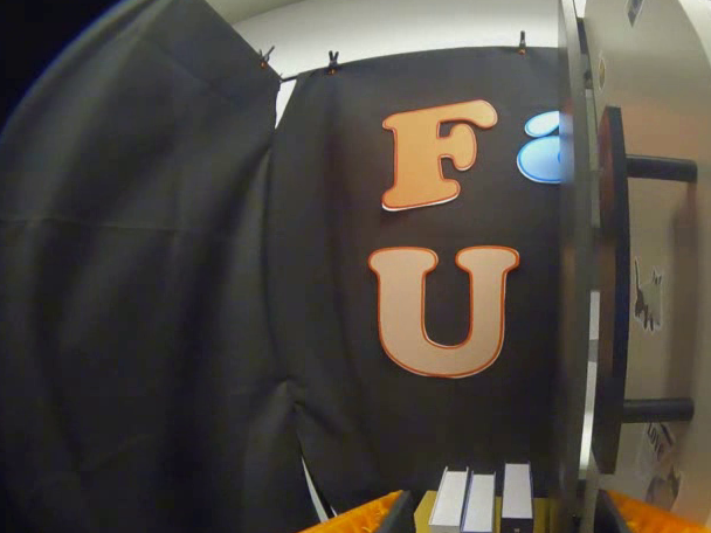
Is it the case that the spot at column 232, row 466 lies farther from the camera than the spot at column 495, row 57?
Nope.
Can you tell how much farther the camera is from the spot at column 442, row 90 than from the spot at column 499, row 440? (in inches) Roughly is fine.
6 inches.
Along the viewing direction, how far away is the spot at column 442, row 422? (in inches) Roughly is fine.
29 inches.
